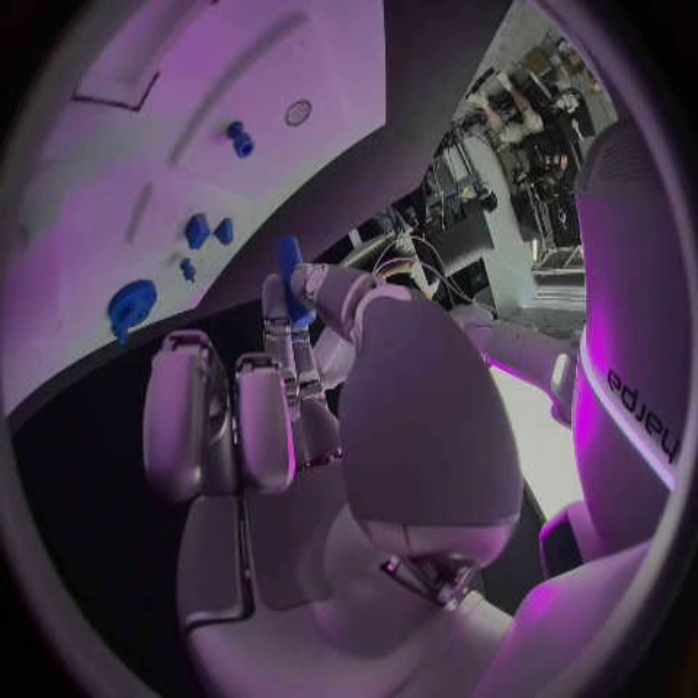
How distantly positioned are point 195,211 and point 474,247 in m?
1.615

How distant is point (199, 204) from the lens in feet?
0.409

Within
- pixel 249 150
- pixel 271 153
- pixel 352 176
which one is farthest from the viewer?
pixel 352 176

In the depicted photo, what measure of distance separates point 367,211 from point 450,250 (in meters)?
1.110

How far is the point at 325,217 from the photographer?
37.4 centimetres

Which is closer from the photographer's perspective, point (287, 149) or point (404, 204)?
point (287, 149)

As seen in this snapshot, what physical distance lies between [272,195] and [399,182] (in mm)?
353

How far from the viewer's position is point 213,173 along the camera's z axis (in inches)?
4.27

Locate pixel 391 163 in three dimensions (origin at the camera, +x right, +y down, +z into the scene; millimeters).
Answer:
(88, -271, 291)

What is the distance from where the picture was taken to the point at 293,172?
0.179m

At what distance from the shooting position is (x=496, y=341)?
1.123ft

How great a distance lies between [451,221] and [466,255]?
230mm

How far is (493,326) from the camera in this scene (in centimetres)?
35.2

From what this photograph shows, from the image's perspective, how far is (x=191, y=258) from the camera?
0.181 m

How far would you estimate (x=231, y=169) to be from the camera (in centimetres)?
11.9

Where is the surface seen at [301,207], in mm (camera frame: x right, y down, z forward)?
(-67, -180, 276)

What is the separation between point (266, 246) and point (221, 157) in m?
0.236

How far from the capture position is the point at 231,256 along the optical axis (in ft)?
0.865

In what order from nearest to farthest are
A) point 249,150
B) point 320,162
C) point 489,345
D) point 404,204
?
1. point 249,150
2. point 320,162
3. point 489,345
4. point 404,204

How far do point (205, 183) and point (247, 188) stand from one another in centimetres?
5.0

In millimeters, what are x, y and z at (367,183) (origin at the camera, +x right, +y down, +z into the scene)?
(45, -255, 327)

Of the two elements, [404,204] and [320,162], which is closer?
[320,162]
